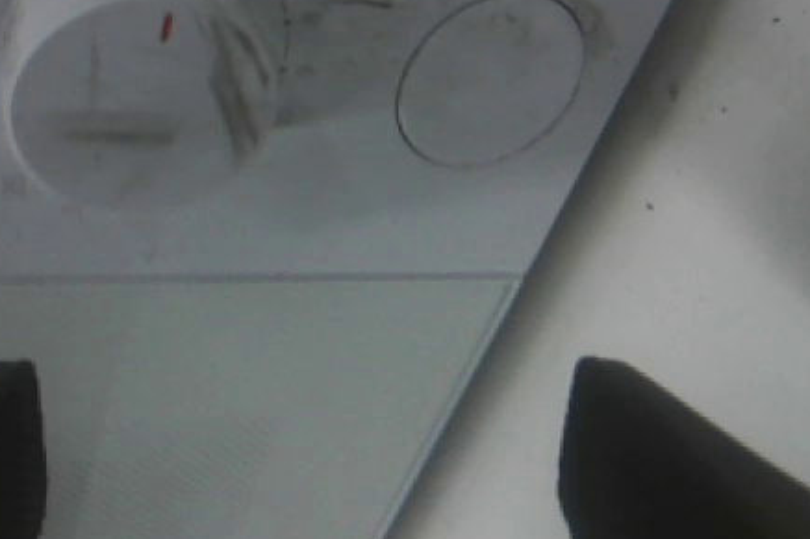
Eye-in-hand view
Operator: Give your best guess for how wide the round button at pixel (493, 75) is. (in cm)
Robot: It measures about 3.4cm.
